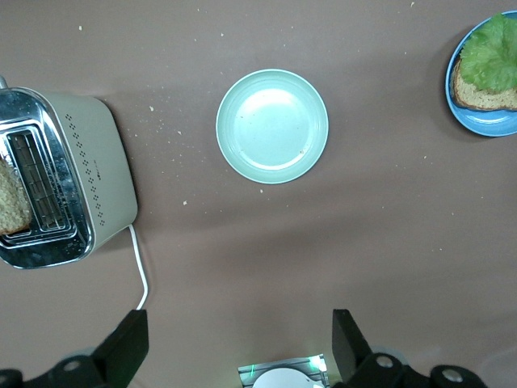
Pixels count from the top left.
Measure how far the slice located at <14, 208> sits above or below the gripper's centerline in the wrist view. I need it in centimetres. 2.4 centimeters up
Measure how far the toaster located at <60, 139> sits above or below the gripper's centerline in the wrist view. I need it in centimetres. 11.7 centimeters up
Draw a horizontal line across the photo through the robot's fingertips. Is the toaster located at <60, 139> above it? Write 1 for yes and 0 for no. 1
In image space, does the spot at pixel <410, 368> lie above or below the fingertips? below
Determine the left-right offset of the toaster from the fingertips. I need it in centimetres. 25.7 centimeters to the left
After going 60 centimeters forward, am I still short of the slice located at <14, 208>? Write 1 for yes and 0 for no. 0
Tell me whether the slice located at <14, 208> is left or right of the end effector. left
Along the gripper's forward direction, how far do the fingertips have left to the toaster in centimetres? 25.8 centimeters
